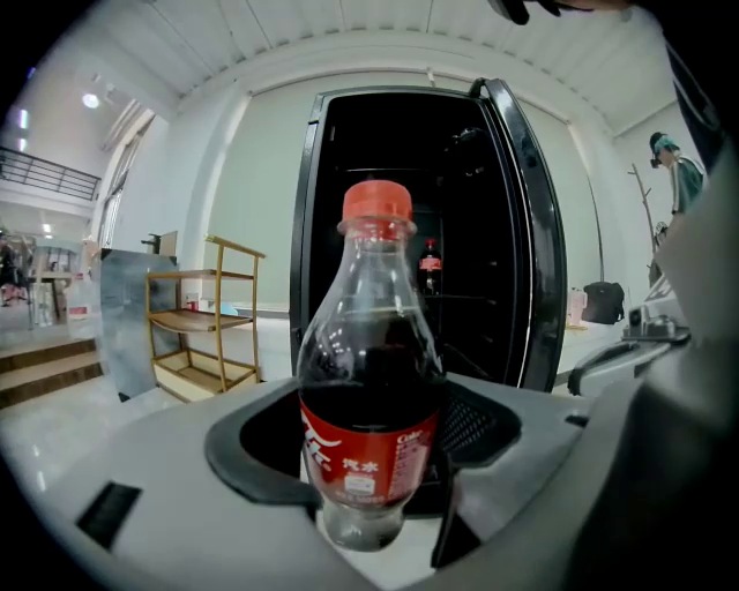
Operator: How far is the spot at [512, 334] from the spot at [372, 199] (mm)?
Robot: 291
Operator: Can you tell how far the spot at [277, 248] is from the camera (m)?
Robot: 1.015
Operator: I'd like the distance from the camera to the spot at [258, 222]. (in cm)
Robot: 101.4
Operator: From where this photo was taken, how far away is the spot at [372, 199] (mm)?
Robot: 87
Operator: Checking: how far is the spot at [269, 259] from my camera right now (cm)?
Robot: 102.1
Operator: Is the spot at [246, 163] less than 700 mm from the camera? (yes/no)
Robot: No.
